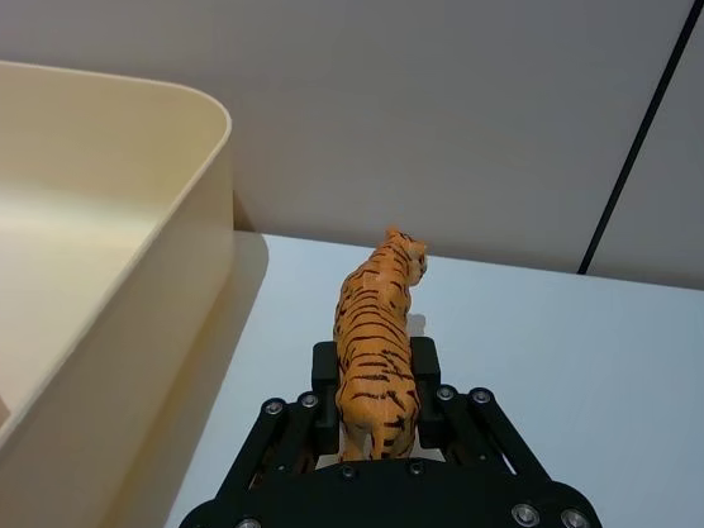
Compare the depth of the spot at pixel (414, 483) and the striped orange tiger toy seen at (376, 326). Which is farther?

the striped orange tiger toy seen at (376, 326)

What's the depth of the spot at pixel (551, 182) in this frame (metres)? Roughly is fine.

0.26 metres

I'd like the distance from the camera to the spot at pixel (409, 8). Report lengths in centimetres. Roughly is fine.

21 centimetres

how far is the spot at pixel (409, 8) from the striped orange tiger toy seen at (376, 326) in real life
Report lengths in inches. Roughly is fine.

6 inches

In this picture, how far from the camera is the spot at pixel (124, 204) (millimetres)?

277 millimetres

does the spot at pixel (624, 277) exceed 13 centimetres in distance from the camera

yes

